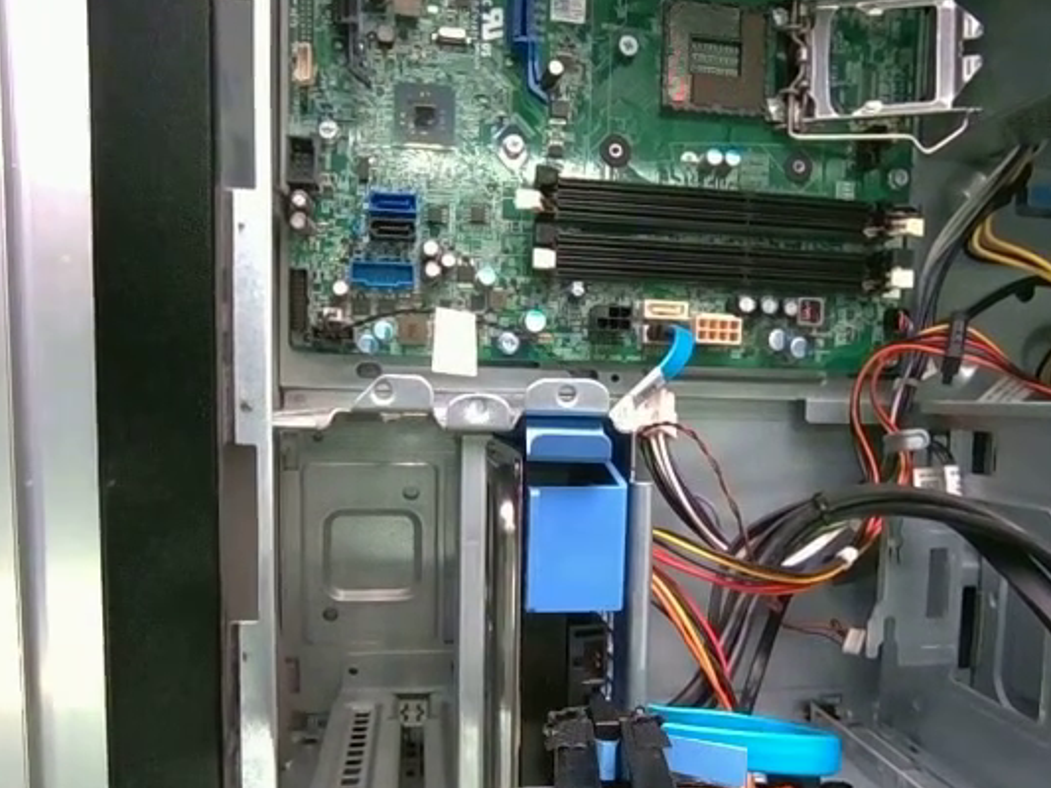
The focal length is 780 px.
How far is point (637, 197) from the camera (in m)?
0.30
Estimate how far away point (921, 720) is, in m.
0.32
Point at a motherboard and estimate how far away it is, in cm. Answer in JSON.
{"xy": [555, 160], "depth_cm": 29.7}
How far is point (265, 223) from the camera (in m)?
0.14
